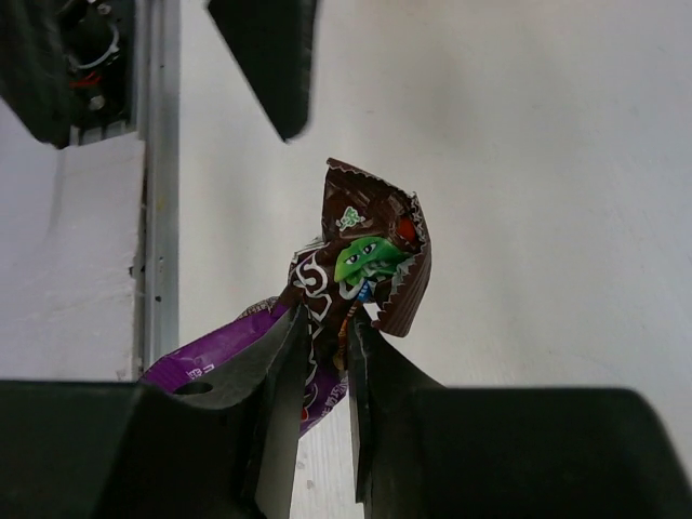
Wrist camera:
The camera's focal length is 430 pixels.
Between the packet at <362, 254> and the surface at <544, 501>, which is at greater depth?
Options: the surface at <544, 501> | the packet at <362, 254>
the packet at <362, 254>
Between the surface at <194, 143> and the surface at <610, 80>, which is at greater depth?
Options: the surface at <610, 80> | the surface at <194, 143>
the surface at <194, 143>
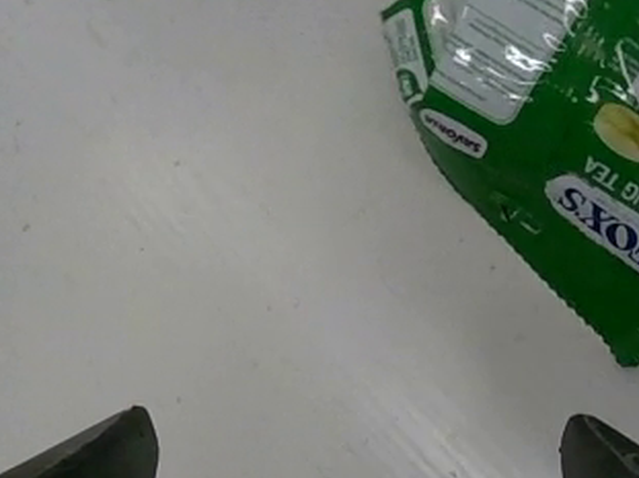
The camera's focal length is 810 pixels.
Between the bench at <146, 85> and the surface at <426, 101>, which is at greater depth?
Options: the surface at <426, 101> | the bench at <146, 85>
the bench at <146, 85>
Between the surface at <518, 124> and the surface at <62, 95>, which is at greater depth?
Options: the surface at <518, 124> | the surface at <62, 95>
the surface at <62, 95>
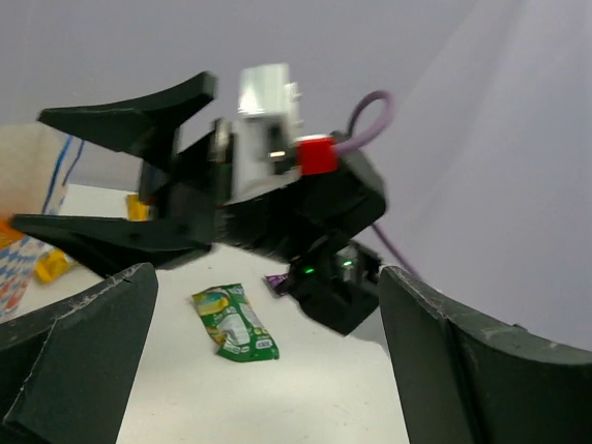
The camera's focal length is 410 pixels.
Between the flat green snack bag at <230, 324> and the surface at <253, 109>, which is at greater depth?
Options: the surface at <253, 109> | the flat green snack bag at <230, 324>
the flat green snack bag at <230, 324>
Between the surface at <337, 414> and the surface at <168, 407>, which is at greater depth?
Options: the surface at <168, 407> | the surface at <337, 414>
the surface at <337, 414>
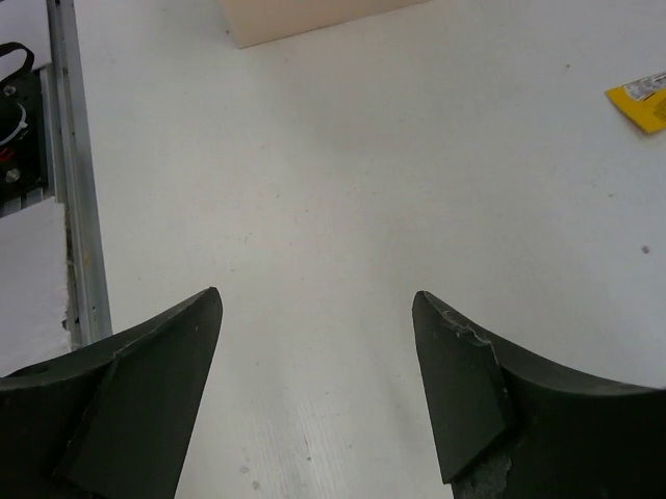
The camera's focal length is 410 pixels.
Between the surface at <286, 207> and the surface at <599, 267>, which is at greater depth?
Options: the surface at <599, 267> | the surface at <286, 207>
the surface at <286, 207>
